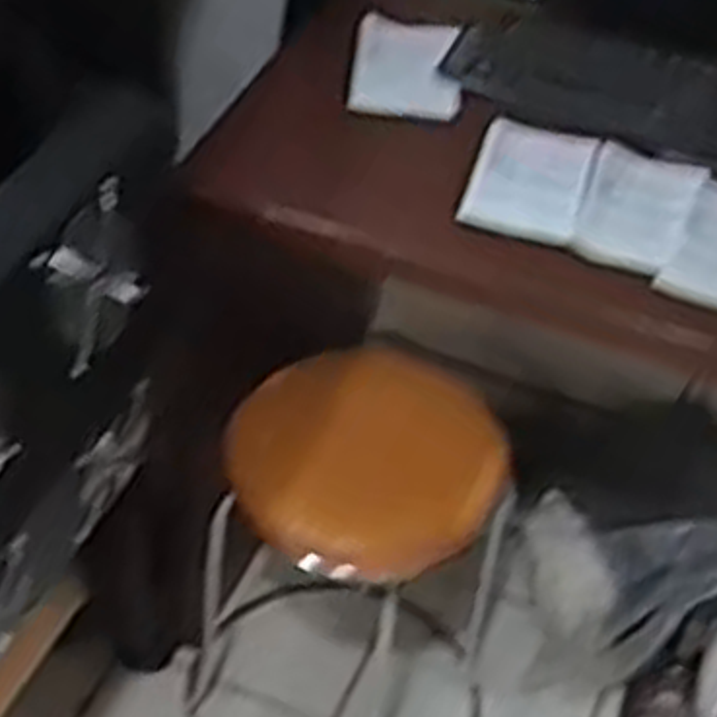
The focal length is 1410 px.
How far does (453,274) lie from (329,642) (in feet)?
2.20

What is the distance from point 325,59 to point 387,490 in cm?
46.5

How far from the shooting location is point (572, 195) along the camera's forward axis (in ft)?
4.53

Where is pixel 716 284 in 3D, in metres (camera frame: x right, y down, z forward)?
(0.318, -0.064, 1.302)

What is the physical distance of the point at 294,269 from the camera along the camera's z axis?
70.95 inches

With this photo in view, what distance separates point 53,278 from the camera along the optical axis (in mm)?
1068

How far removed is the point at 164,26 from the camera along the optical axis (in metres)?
1.79

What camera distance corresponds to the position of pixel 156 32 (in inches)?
70.40

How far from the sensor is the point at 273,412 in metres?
1.53

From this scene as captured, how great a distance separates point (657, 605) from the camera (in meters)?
1.72

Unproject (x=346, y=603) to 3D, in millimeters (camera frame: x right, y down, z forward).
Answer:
(-16, 327, 1864)

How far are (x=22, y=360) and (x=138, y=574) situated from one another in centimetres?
85.7

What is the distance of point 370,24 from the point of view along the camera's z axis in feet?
5.22

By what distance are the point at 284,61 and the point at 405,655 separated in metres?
0.81

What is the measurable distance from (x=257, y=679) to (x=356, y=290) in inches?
21.12

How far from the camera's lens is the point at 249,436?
149.4 cm

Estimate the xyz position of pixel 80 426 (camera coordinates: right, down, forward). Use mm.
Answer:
(-231, 56, 1155)

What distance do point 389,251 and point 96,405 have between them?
1.147 feet
